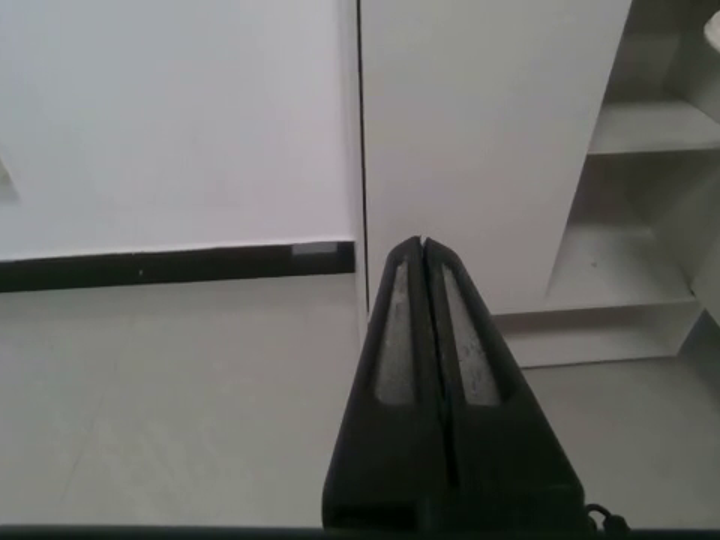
I'd like the distance from the camera to the surface at (x=609, y=465). approx. 72.2 cm
What depth would a depth sensor at the camera report for the surface at (x=195, y=393)? approx. 82.2 cm
Can you estimate how far the surface at (x=609, y=465) is from the surface at (x=320, y=185)? approx. 67.0 cm
Is the surface at (x=116, y=71) more remote from the camera than the surface at (x=410, y=167)? yes
I want to know how far the surface at (x=431, y=141) is from the camera. approx. 55.4 cm
How much distance separates the camera from the surface at (x=504, y=72)? approx. 51.3 cm
How long would a straight line from the surface at (x=504, y=72) to the surface at (x=195, y=393) be? approx. 67.2 cm
If I'm looking through this camera, how far away is the surface at (x=320, y=185)? approx. 90.5 cm
